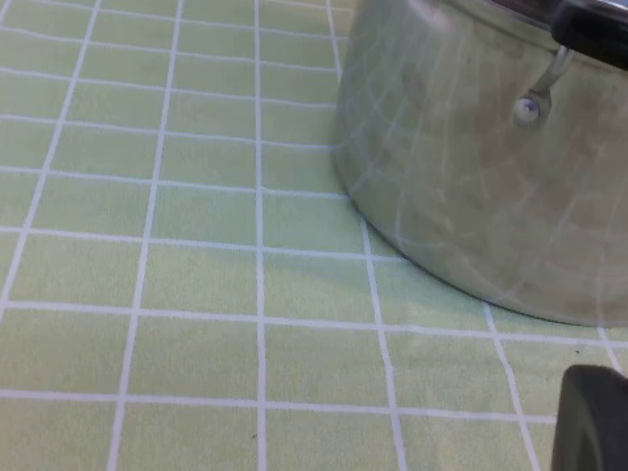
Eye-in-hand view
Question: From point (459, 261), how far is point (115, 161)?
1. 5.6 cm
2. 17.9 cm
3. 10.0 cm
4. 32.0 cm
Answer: 2.

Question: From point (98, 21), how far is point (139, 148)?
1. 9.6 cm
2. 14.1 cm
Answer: 2.

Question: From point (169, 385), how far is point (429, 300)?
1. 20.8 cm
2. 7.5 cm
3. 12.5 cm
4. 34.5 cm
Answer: 3.

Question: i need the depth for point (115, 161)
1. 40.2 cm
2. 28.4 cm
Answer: 1.

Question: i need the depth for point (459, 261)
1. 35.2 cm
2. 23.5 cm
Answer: 1.

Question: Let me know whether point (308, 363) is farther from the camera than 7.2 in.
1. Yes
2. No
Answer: 1.

